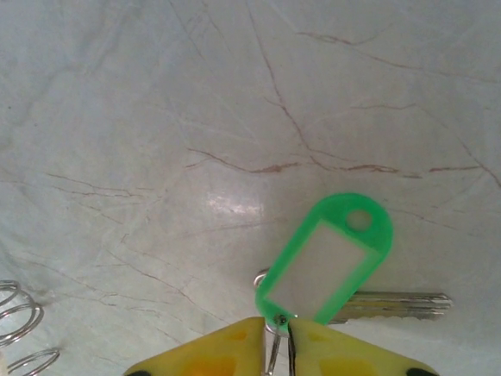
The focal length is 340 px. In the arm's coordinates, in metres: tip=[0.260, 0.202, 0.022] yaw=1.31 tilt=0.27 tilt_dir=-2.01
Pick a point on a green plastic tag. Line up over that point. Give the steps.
Green plastic tag: at (341, 241)
Spot straight below the gripper: (285, 314)
Gap right in the picture ≈ 0.016 m
Gap up in the picture ≈ 0.027 m
Picture right, in the arm's axes = (cos(yaw), sin(yaw)) = (cos(1.31), sin(1.31)) = (0.258, 0.966)
Picture up, in the arm's axes = (-sin(yaw), cos(yaw)) = (-0.966, 0.258)
Move = gap right · picture right + gap up · picture up = 0.016 · (0.258, 0.966) + 0.027 · (-0.966, 0.258) = (-0.022, 0.022) m
Goal = tip + move = (0.260, 0.202) + (-0.022, 0.022) = (0.238, 0.224) m
Distance to move = √((-0.022)² + 0.022²) = 0.031 m
Lined up to begin with (within 0.02 m)? 0.031 ≥ 0.02, so no
